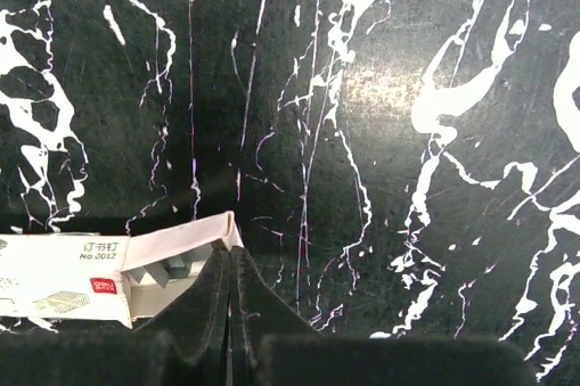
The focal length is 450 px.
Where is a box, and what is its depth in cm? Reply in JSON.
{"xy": [52, 277], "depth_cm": 14.9}
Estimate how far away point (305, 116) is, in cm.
13.8
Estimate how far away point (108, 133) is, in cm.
14.5
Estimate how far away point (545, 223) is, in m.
0.15
